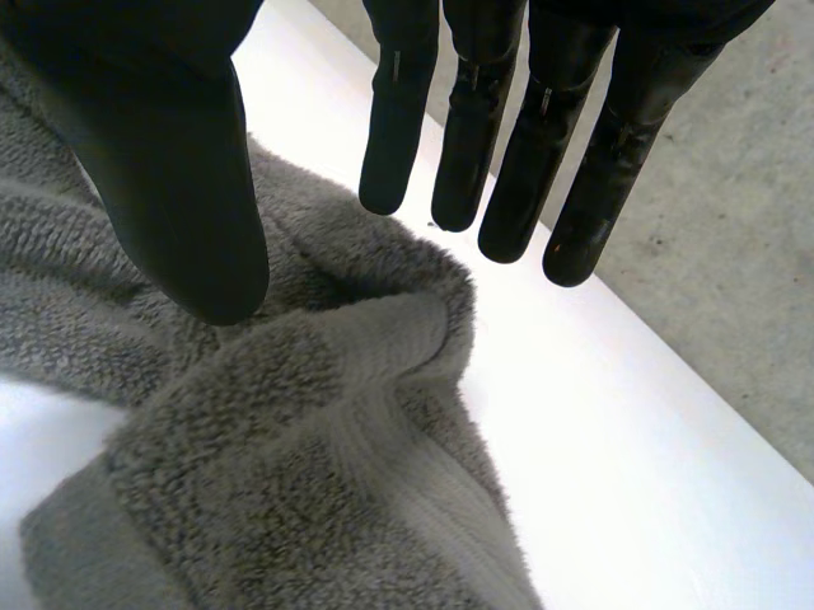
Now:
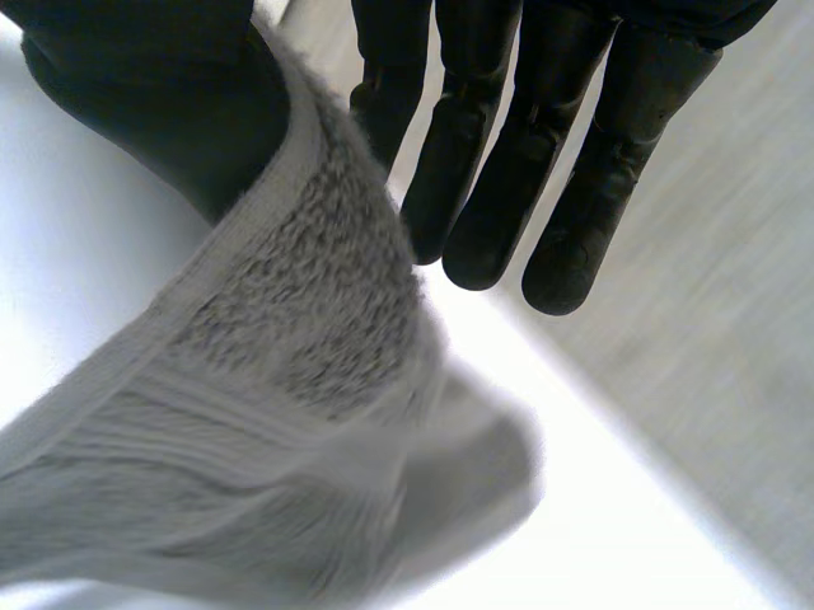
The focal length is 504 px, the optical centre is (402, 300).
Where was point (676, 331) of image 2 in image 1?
[708, 213]
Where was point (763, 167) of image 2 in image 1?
out of view
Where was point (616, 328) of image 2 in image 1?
[646, 215]
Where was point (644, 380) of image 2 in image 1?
[673, 265]
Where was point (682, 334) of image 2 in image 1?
[715, 217]
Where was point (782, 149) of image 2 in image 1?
out of view
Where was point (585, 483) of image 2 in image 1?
[617, 360]
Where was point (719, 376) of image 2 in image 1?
[750, 257]
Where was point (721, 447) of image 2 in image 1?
[749, 327]
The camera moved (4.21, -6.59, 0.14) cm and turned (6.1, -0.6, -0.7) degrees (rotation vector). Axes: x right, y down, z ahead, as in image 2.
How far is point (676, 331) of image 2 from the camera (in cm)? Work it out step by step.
Match in image 1: (708, 213)
Lens distortion: small
Corrected for the turn = (708, 213) rotated by (-6.1, 0.6, 0.7) degrees = (712, 271)
Shift in y = 271 - 331 = -60 px
Pixels from centre = 271 - 300 = -29 px
Depth = (focal length * move down - pixels from centre * move ahead) / shift = (504 * (-6.59) - (-29) * 0.14) / (-60) = (-3321.36 - (-4.06)) / (-60) = -3317.3 / (-60) = 55.3 cm
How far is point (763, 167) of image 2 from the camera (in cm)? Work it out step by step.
Match in image 1: out of view, so can't triangulate
Depth by eye ≈ 50.0 cm
